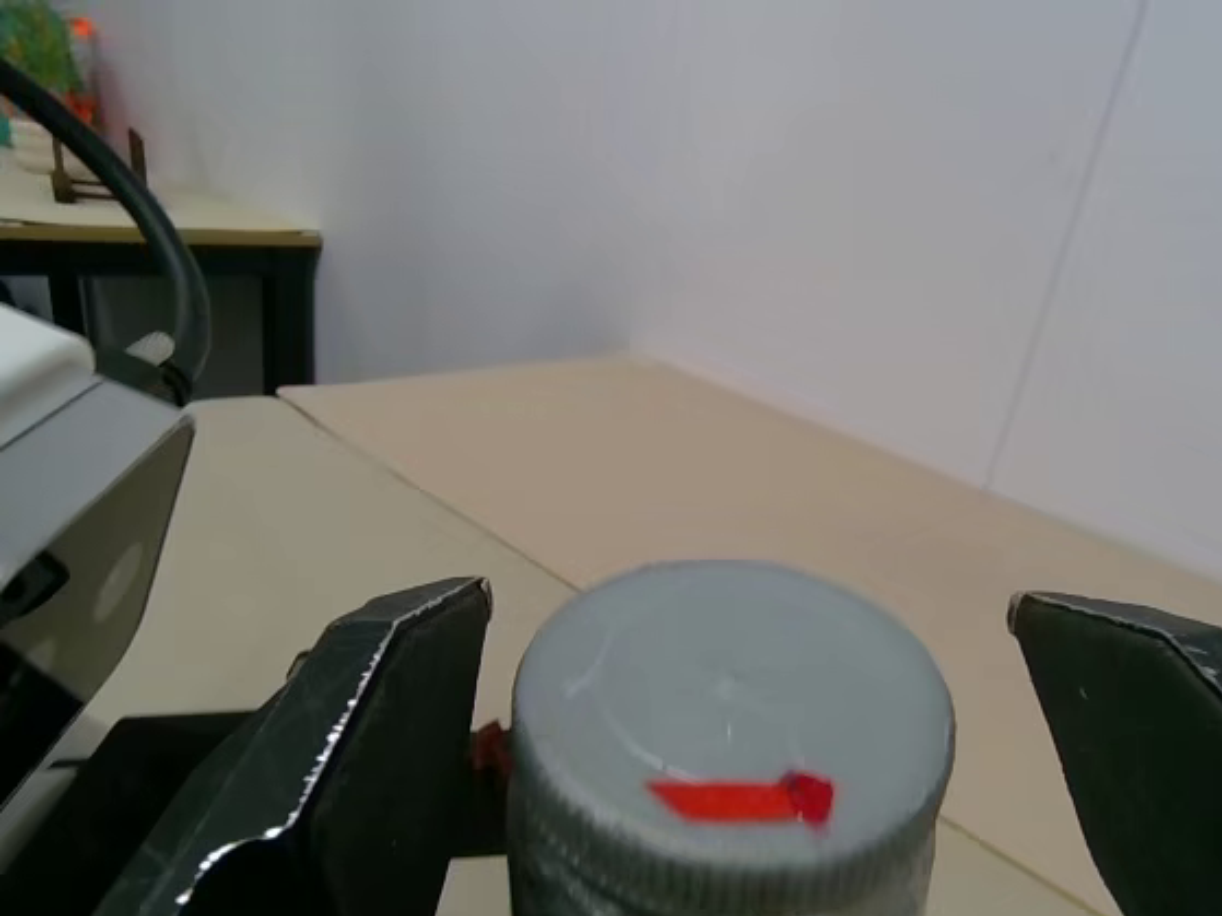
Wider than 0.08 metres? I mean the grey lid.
No

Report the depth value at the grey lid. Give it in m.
About 0.078 metres

